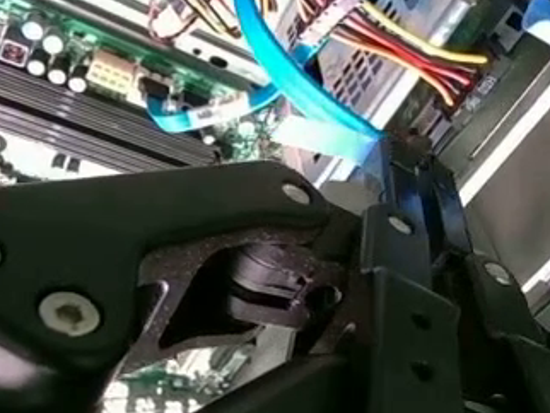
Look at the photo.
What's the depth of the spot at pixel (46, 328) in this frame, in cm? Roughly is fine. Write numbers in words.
Seven centimetres

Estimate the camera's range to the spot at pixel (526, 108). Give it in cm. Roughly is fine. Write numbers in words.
Twenty centimetres

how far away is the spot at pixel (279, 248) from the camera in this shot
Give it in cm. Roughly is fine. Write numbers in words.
Eleven centimetres

